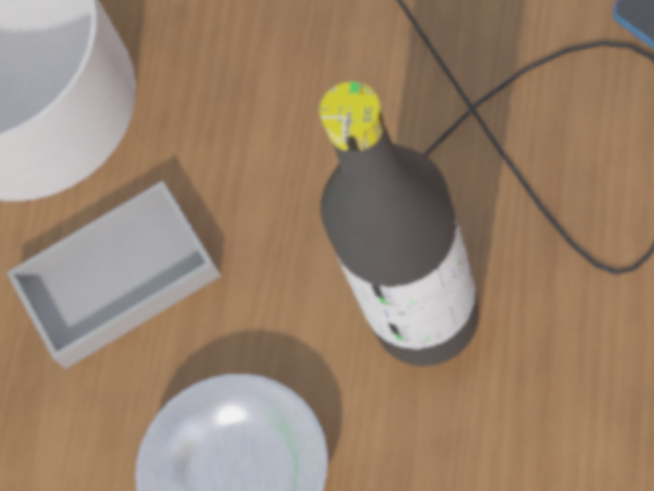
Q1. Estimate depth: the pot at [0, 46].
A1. About 116.2 cm.

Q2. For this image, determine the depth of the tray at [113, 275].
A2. About 107.0 cm.

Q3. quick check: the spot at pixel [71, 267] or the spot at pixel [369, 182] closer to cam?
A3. The spot at pixel [369, 182].

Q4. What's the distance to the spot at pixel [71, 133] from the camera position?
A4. About 105.9 cm.

